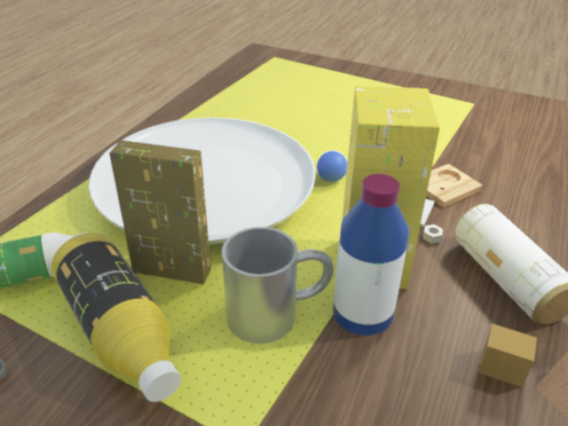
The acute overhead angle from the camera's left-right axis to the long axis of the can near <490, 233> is 69°.
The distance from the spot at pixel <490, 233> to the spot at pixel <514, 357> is 14.5 cm.
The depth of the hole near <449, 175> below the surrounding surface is 0.7 cm.
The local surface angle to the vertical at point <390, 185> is 90°.
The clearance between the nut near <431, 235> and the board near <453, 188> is 5.0 cm.
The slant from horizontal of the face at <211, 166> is 0°.
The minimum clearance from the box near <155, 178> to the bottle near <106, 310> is 1.0 cm.
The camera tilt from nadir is 53°.
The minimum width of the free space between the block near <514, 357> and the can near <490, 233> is 4.1 cm.
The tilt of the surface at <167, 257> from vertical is 0°.
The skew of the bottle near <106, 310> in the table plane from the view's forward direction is 36°.
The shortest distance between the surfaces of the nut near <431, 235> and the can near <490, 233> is 1.5 cm.
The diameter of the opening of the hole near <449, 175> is 2.9 cm.
